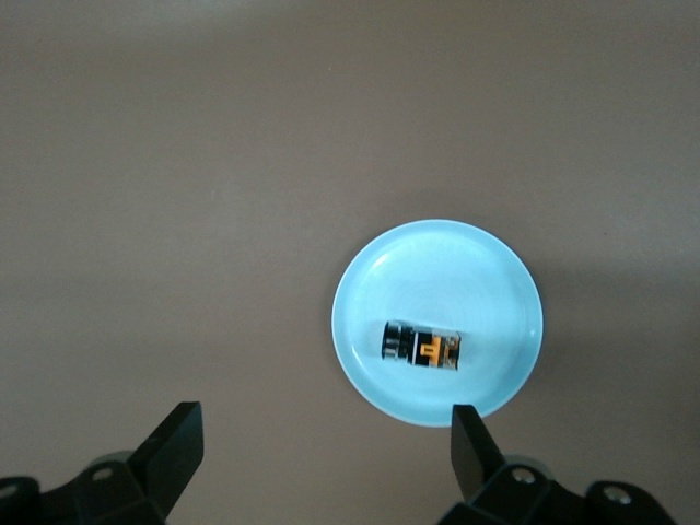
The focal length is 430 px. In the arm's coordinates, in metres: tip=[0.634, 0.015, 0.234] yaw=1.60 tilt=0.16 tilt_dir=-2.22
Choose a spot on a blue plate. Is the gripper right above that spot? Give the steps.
Blue plate: at (435, 273)
Going straight down, the gripper lands at: (374, 335)
Offset right in the image: about 0.059 m
Offset up in the image: about 0.056 m
Image right, in the arm's axes = (cos(yaw), sin(yaw)) = (cos(1.60), sin(1.60)) = (-0.029, 1.000)
Image up, in the arm's axes = (-sin(yaw), cos(yaw)) = (-1.000, -0.029)
Move = offset right * image right + offset up * image up = 0.059 * (-0.029, 1.000) + 0.056 * (-1.000, -0.029) = (-0.058, 0.057) m
New position = tip + move = (0.634, 0.015) + (-0.058, 0.057) = (0.576, 0.072) m
Length of the move = sqrt((-0.058)^2 + 0.057^2) = 0.081 m
Lined up (within 0.02 m)? 0.081 >= 0.02, so no
